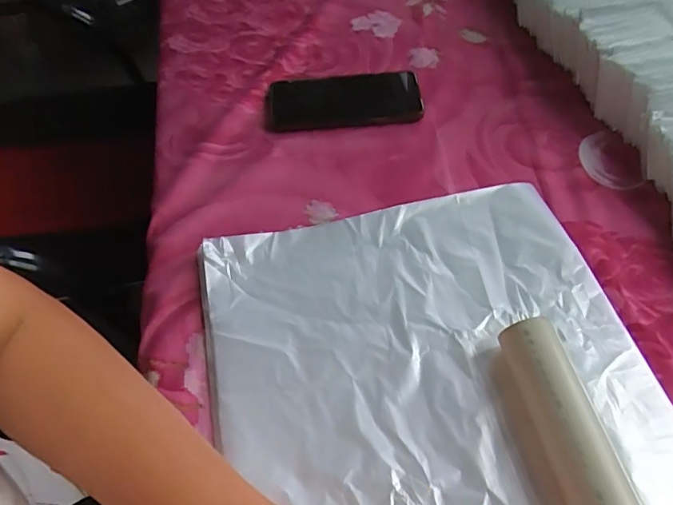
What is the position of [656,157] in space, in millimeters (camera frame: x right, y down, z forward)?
(290, -86, 451)

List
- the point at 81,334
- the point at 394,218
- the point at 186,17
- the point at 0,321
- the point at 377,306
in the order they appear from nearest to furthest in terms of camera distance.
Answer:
the point at 0,321, the point at 81,334, the point at 377,306, the point at 394,218, the point at 186,17

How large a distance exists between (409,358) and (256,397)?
11.6cm

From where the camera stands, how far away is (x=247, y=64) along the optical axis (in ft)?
1.91

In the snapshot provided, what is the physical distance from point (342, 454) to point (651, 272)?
289 mm

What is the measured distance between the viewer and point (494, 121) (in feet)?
1.70

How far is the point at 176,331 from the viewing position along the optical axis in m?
0.40

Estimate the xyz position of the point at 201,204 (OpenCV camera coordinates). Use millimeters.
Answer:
(-128, -45, 470)

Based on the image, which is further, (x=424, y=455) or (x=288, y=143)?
(x=288, y=143)

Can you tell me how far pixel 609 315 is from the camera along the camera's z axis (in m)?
0.38

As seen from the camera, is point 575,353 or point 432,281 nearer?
point 575,353

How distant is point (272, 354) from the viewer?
37.8 centimetres

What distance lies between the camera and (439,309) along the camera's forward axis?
390 mm

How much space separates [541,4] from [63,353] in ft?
1.89

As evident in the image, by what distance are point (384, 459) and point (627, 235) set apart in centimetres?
28.3

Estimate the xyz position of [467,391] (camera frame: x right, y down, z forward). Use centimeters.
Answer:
(9.3, 10.0, 35.6)

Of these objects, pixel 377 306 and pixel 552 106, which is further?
pixel 552 106

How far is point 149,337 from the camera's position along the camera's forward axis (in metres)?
0.40

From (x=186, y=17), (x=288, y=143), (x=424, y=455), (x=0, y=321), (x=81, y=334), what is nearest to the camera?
(x=0, y=321)

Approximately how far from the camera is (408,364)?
0.37m

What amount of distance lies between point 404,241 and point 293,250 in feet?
0.31

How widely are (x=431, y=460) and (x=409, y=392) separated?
47 millimetres

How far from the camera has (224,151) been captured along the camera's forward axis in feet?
1.68
